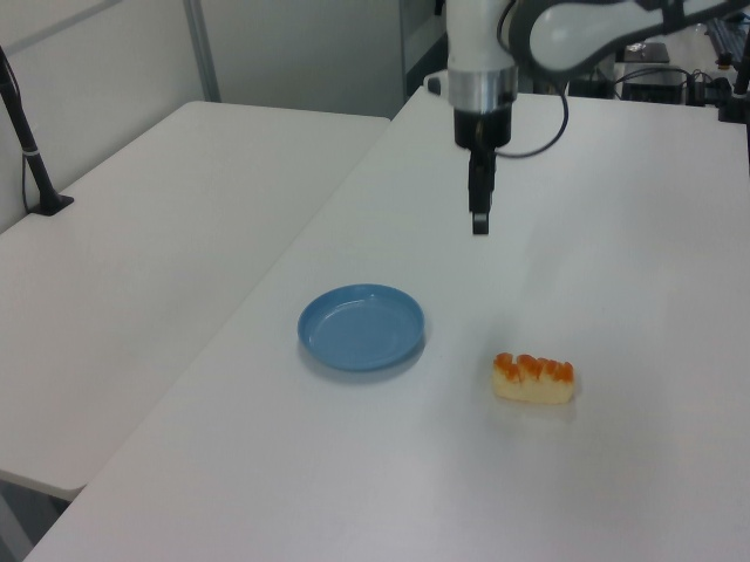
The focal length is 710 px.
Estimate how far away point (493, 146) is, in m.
0.919
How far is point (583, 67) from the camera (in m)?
0.767
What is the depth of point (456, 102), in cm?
89.8
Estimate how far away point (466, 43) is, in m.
0.851
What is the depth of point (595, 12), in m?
0.734
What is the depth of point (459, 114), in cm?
91.9
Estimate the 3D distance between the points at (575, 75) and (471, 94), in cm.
14.3
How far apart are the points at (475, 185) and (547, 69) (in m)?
0.188
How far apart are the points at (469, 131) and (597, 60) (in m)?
0.195
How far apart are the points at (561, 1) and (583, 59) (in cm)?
6.3
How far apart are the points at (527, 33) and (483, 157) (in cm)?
19.9
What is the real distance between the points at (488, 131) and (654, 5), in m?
0.245
